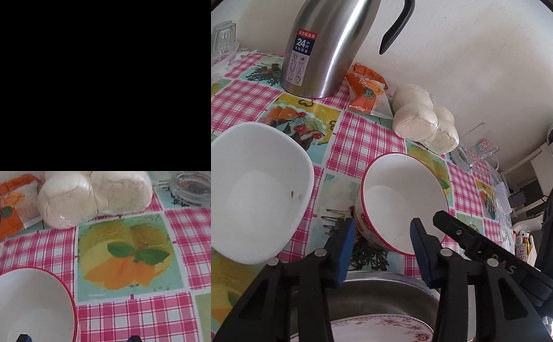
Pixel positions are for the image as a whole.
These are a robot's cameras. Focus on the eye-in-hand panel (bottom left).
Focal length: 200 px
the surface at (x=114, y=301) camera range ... 19.8 cm
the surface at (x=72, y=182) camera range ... 22.1 cm
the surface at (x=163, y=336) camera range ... 16.8 cm
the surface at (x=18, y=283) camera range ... 17.1 cm
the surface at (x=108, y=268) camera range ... 22.0 cm
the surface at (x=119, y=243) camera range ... 23.8 cm
